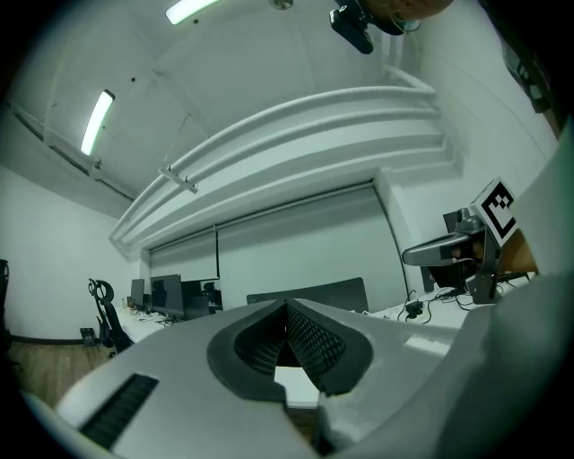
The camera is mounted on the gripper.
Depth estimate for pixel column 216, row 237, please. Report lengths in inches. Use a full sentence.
Pixel column 216, row 237 has a depth from the camera of 59.5 inches.
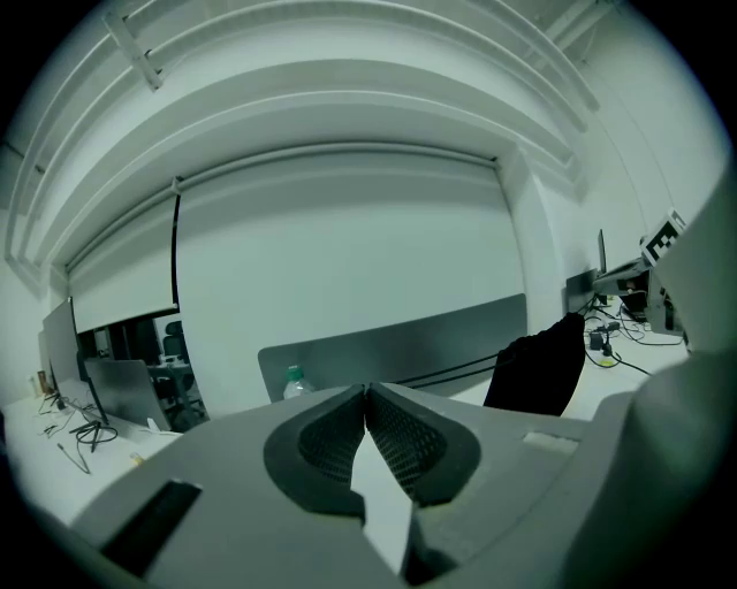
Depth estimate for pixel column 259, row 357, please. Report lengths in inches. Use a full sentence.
Pixel column 259, row 357 has a depth from the camera of 13.2 inches.
